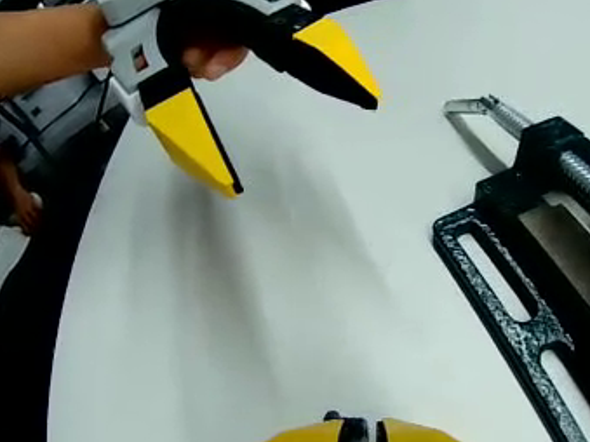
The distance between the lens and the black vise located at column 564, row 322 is 11 cm.
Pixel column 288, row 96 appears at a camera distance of 35 cm.
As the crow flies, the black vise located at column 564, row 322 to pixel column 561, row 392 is 3 cm.
